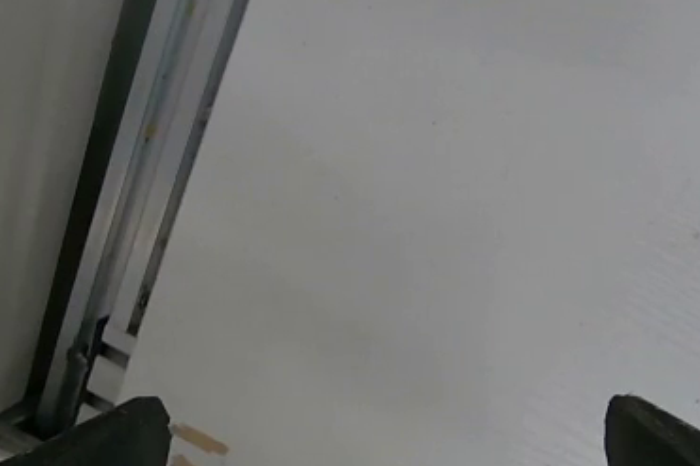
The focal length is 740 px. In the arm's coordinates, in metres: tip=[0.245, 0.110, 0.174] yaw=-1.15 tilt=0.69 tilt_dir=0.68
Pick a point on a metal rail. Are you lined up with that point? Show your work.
Metal rail: at (178, 151)
Going straight down, the gripper lands at: (477, 282)
Offset right in the image ≈ -0.139 m
Offset up in the image ≈ 0.054 m
Image right, in the arm's axes = (cos(yaw), sin(yaw)) = (cos(-1.15), sin(-1.15)) = (0.408, -0.913)
Image up, in the arm's axes = (-sin(yaw), cos(yaw)) = (0.913, 0.408)
Move = offset right × image right + offset up × image up = -0.139 × (0.408, -0.913) + 0.054 × (0.913, 0.408) = (-0.007, 0.149) m
New position = tip + move = (0.245, 0.110) + (-0.007, 0.149) = (0.238, 0.259) m
Distance to move = √((-0.007)² + 0.149²) = 0.149 m
Lined up (within 0.02 m)? 0.149 ≥ 0.02, so no
